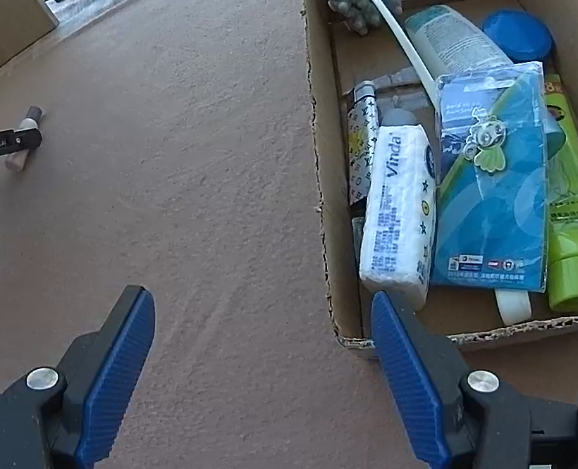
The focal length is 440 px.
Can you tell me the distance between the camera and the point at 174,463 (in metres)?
0.23

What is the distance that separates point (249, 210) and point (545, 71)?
8.59 inches

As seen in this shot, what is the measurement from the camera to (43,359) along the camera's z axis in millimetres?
277

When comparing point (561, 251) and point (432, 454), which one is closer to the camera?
point (432, 454)

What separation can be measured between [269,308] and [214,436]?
0.268 feet

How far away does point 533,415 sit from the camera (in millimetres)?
74

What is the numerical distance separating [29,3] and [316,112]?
1.548 ft

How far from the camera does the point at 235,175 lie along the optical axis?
0.941 feet

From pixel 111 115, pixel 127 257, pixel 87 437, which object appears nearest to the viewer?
pixel 87 437

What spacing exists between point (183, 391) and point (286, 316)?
0.08m

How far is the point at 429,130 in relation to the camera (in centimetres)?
25.1

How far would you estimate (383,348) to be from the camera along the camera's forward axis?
4.25 inches

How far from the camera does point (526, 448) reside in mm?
60

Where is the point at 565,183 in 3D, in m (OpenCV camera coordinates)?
(0.147, -0.022, 0.196)

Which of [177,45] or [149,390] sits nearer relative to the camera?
[149,390]

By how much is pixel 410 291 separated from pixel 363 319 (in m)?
0.05

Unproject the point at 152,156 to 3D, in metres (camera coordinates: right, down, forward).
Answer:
(-0.104, -0.058, 0.317)

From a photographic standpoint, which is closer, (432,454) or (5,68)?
(432,454)

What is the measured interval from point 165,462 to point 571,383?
22.7 centimetres

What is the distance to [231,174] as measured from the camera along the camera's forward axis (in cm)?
28.8

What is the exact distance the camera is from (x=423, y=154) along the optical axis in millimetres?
185

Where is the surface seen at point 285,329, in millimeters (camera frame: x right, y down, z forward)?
(-1, 53, 239)

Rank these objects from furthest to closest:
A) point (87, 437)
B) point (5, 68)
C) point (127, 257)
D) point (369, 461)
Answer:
point (5, 68), point (127, 257), point (369, 461), point (87, 437)
